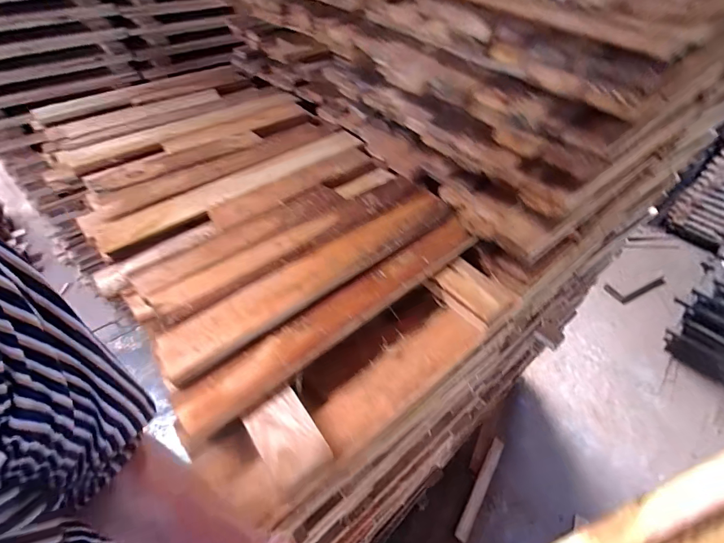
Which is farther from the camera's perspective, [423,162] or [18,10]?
[18,10]

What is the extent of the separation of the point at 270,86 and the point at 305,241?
598 millimetres

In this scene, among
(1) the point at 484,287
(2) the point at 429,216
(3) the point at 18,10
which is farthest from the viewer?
(3) the point at 18,10

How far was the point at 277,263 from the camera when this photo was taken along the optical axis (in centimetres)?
50.7

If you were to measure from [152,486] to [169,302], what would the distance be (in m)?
0.232

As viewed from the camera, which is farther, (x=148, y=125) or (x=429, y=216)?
(x=148, y=125)

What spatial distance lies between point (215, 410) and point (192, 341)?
8.4cm

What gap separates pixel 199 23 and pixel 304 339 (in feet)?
4.228

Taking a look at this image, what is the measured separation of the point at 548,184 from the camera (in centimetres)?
47.3

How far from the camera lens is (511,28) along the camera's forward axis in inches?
17.53

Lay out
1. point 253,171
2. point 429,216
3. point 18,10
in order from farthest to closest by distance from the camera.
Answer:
point 18,10 > point 253,171 > point 429,216

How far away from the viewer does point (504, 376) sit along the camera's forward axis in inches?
45.13

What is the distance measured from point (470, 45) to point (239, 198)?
41.5 cm

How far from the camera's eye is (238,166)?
2.231 ft

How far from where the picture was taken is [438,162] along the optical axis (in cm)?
63.5

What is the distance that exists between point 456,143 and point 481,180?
0.082 m

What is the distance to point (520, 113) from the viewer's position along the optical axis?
452 mm

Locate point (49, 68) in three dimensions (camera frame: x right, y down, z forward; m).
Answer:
(-1.008, -0.658, 1.164)

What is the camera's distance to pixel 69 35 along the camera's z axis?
1136mm

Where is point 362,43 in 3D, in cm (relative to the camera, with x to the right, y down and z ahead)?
(0.0, -37.7, 59.5)

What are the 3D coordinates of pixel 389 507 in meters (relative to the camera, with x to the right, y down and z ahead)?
(0.063, 0.529, 0.806)

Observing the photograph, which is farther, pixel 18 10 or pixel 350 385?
pixel 18 10

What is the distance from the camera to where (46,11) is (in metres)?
1.109
